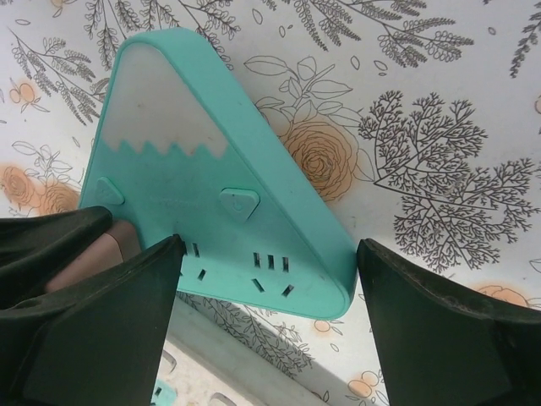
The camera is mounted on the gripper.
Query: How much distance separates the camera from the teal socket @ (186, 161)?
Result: ~4.9 inches
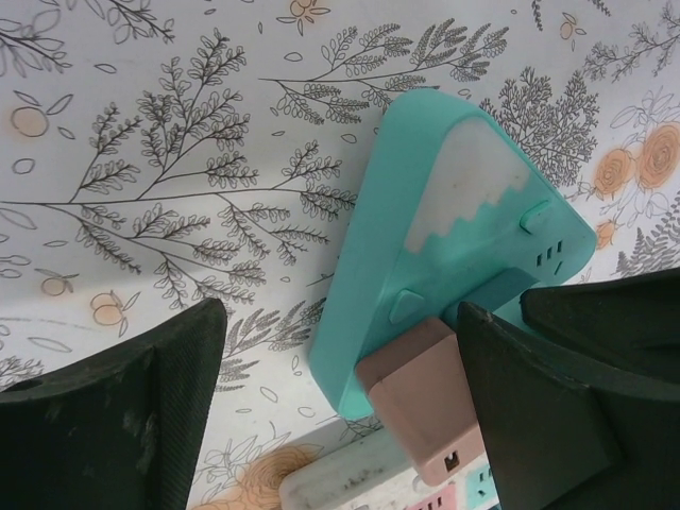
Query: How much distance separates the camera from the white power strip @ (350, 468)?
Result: ~8.4 inches
